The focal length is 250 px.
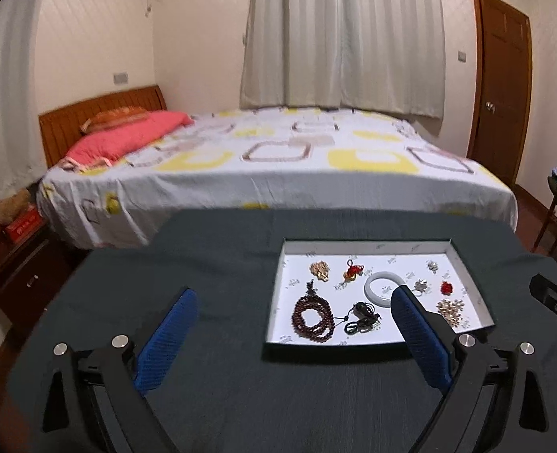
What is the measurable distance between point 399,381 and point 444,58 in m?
2.210

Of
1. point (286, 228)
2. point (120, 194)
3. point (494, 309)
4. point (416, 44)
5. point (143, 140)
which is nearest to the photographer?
point (494, 309)

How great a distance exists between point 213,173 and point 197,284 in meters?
0.375

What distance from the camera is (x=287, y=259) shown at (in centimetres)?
43.8

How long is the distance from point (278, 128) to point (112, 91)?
1.408 m

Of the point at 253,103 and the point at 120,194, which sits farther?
the point at 253,103

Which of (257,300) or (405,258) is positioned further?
(405,258)

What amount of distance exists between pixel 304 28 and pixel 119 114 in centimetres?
140.9

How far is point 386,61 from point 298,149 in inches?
53.71

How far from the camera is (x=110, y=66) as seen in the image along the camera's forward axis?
1.245 meters

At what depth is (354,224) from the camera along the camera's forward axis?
0.546 m

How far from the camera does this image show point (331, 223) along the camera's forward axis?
559 millimetres

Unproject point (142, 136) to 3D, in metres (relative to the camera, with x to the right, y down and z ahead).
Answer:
(-0.749, -0.480, 1.135)

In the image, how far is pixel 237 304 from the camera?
0.357m

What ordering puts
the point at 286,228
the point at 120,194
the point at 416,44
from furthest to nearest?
the point at 416,44 → the point at 120,194 → the point at 286,228

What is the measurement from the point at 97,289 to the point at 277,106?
1832 mm

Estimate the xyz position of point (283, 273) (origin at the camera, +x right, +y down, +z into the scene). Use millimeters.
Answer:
(7, 78, 408)

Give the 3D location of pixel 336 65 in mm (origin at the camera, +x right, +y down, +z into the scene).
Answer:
(412, -1206, 1517)

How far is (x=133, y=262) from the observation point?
446 mm

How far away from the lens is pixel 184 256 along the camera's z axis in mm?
452

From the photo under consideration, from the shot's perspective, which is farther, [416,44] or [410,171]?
[416,44]

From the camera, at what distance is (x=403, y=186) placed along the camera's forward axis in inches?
22.70

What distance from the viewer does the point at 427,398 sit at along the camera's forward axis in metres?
0.198
